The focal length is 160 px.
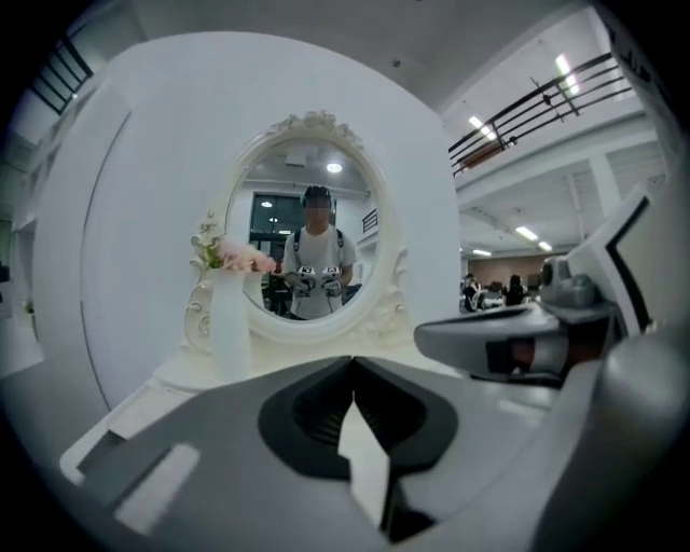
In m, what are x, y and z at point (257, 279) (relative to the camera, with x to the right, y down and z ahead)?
(-0.277, 0.014, 0.454)

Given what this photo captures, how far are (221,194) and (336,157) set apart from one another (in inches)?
14.65

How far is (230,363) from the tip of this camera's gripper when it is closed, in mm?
330

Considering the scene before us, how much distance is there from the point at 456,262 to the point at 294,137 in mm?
777

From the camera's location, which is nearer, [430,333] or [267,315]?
[430,333]

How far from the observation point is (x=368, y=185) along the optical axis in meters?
0.495

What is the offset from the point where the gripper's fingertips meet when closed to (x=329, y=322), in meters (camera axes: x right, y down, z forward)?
(-0.061, 0.077, 0.321)

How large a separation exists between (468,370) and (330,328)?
37.7 cm

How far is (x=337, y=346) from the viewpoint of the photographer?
0.438 m

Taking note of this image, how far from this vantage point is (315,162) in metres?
0.468

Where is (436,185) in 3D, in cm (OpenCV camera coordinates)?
(36.9, -37.9, 59.1)

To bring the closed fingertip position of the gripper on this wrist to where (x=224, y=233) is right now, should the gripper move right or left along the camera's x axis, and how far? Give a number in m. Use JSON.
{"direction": "left", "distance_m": 0.254}

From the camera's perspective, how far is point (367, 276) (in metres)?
0.492

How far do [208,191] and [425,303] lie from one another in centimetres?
76.3

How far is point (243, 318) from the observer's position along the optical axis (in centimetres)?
30.7

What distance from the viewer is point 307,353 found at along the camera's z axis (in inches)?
16.13

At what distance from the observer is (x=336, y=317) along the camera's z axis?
0.441 meters

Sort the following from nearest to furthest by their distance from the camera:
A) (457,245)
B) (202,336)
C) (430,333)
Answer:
(430,333) < (202,336) < (457,245)

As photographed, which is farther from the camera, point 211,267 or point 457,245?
point 457,245

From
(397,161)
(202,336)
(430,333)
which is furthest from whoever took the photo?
(397,161)

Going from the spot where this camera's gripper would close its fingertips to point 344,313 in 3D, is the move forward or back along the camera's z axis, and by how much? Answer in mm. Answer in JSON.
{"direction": "forward", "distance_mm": 336}

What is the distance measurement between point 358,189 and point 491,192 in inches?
103.13

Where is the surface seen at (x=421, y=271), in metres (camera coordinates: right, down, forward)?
(0.253, -0.014, 0.545)

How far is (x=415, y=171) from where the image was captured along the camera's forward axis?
54.4 cm

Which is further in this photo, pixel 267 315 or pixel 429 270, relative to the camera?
pixel 429 270

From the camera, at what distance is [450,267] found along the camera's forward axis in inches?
24.24

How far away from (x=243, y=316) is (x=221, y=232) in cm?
17.9
